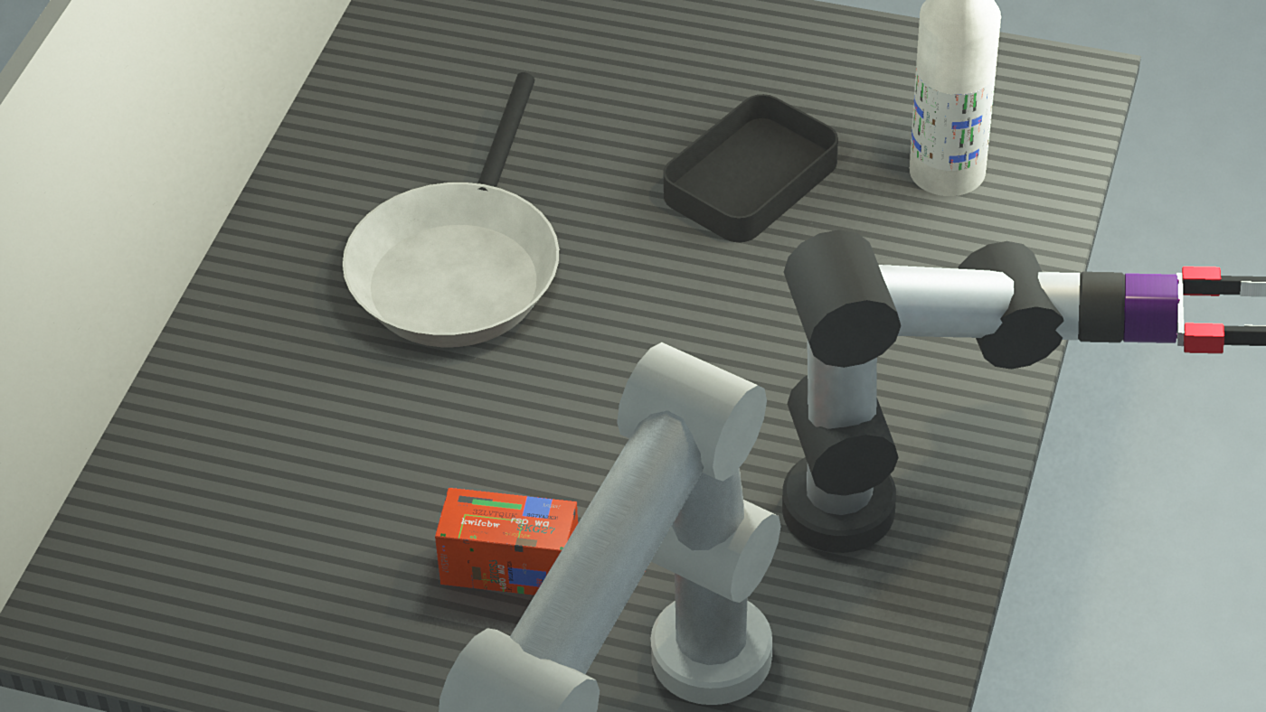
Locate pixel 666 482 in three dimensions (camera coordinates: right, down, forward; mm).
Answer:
(28, 108, 2320)

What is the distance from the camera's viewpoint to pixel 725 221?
3.079 m

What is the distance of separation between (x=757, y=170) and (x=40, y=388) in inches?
35.03

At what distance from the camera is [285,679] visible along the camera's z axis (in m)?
2.691

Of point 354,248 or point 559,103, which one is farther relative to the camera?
point 559,103

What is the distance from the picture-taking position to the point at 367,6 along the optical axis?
339.7 cm

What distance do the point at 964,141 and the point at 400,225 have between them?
64.5cm

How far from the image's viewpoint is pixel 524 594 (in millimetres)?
2756

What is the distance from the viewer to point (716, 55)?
3.317 m

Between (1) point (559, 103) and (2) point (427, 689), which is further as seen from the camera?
(1) point (559, 103)

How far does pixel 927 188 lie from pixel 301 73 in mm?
766

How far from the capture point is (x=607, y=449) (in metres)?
2.887

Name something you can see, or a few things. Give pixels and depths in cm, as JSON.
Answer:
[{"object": "pan", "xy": [455, 252], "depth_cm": 308.9}]

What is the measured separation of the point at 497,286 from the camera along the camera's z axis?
10.008 feet

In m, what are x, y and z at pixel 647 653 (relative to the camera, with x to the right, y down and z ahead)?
(0.015, 0.295, 2.702)

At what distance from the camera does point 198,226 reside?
10.058ft

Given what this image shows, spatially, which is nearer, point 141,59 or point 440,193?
point 141,59

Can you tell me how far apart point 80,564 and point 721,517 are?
72.5cm
